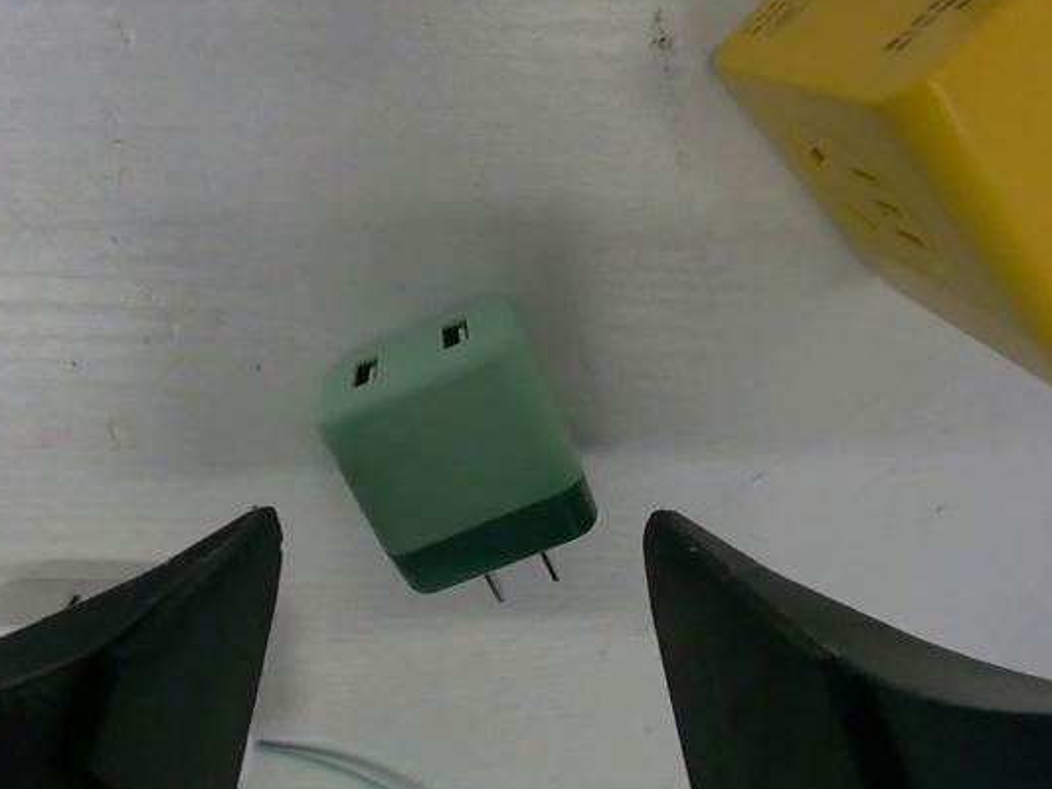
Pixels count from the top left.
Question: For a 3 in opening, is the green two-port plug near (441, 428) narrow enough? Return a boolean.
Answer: True

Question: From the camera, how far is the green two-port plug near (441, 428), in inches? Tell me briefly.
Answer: That's 5.3 in.

